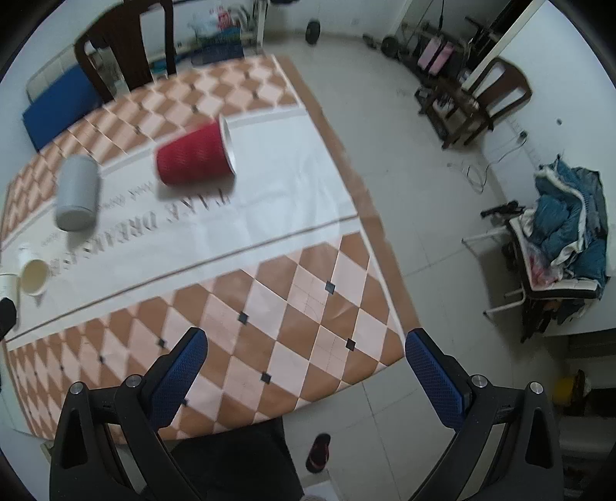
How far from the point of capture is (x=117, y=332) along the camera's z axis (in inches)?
9.52

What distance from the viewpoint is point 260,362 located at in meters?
0.272

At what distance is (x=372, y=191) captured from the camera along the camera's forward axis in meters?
1.212

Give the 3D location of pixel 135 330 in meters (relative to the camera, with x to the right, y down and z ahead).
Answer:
(-0.229, 0.092, 0.249)

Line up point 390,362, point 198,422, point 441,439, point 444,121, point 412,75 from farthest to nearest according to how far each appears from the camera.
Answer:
point 412,75 → point 444,121 → point 441,439 → point 390,362 → point 198,422

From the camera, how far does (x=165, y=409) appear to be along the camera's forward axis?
62 millimetres

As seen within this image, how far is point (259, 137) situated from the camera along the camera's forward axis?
34.4 cm

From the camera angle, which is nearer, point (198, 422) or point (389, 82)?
point (198, 422)

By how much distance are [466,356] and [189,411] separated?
1.487 meters

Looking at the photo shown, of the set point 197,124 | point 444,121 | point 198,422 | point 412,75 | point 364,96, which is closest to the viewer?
point 198,422

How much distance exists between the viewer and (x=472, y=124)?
4.299 ft

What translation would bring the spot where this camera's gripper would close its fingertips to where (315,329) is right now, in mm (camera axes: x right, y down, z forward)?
(11, 50, 164)

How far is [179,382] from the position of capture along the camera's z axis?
7.7cm

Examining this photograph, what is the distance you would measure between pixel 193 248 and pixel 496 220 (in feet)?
6.678

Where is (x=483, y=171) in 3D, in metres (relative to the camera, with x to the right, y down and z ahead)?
(1.549, -0.786, 1.521)

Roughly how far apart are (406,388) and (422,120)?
75.19 inches

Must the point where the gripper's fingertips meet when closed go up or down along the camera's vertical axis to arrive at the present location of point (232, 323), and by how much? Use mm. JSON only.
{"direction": "down", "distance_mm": 40}

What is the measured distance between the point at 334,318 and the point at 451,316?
1192 mm

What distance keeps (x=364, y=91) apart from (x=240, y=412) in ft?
6.537

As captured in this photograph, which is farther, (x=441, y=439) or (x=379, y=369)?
(x=441, y=439)

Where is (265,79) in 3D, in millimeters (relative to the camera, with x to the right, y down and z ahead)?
(-83, -379, 381)

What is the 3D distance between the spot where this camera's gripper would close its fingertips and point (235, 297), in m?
0.180

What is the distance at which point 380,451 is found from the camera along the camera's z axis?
35.56 inches

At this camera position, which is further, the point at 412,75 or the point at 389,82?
the point at 412,75

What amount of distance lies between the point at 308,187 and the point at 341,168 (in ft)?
0.223

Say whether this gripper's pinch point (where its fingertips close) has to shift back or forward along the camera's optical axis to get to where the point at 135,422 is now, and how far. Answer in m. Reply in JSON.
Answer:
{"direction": "back", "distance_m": 0.087}

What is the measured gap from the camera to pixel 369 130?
133.0 cm
